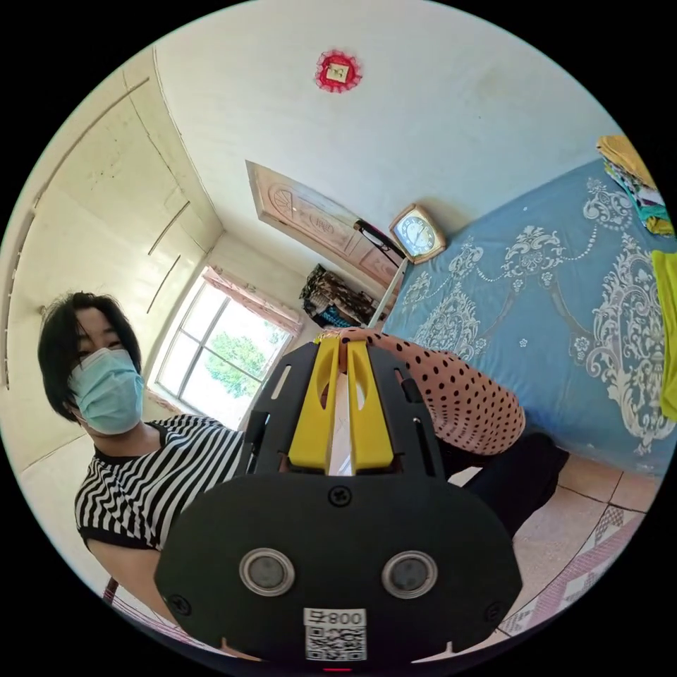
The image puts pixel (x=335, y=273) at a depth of 2.84 meters.
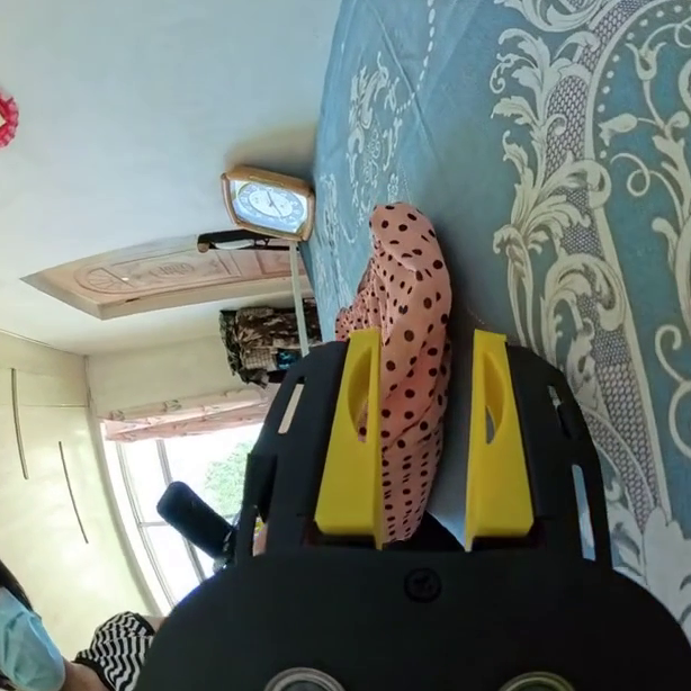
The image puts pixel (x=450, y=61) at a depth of 0.19 meters.
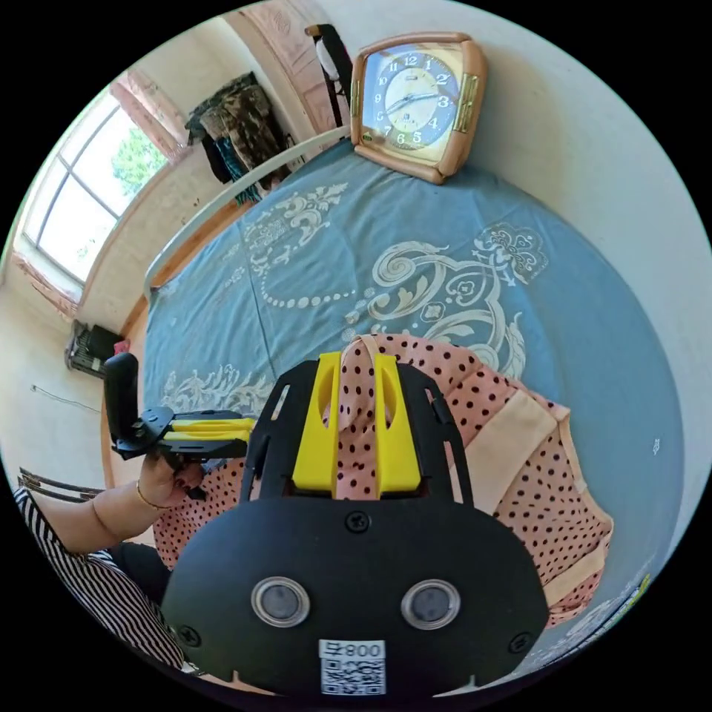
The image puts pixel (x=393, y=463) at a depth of 0.07 meters.
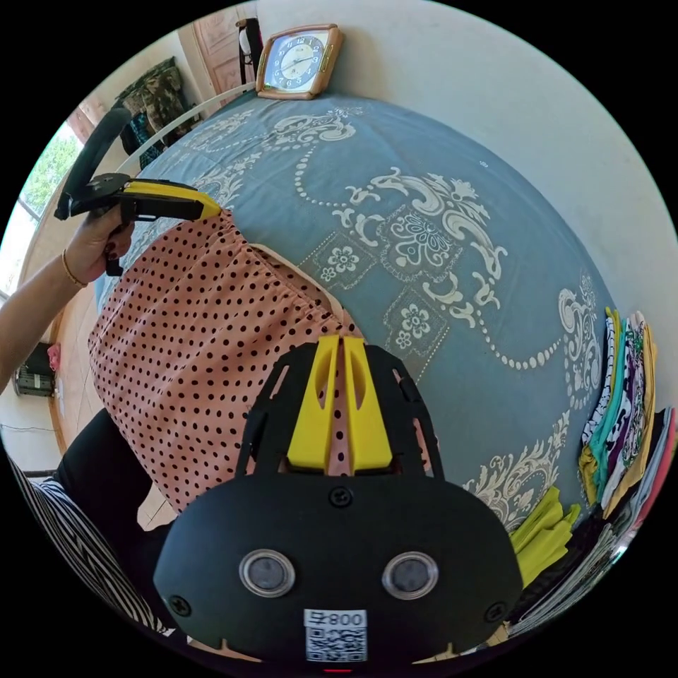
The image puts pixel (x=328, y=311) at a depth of 0.22 meters.
